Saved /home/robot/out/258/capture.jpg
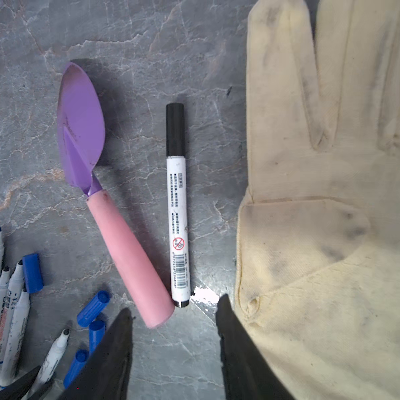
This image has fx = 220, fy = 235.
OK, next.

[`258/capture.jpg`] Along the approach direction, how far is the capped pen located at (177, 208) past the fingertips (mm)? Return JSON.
{"result_mm": 74}
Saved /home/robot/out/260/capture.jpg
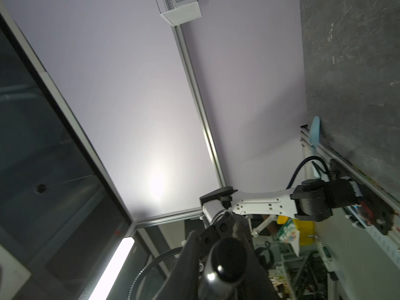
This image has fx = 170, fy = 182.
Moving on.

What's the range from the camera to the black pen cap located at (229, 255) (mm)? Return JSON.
{"result_mm": 64}
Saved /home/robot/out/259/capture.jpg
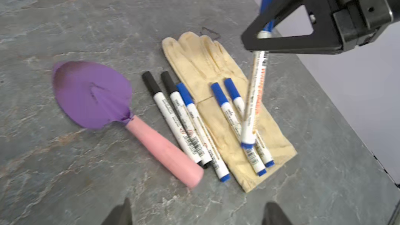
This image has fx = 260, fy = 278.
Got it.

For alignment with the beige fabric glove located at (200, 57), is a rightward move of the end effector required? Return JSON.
{"result": true}
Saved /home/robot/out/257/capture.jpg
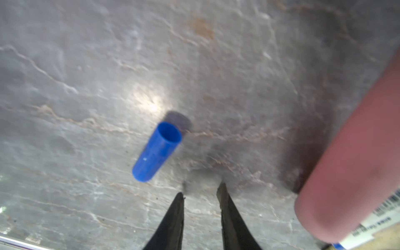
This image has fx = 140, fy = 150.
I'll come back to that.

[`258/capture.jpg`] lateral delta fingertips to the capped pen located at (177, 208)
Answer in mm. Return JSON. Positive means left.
{"left_mm": -3}
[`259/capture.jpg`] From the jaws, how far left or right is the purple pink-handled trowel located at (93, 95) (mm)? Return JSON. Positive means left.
{"left_mm": 104}
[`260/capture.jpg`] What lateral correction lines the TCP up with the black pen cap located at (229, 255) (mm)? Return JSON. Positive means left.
{"left_mm": -6}
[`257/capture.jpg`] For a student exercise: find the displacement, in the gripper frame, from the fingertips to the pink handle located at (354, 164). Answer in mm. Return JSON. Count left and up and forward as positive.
{"left_mm": -60, "up_mm": 48, "forward_mm": -21}
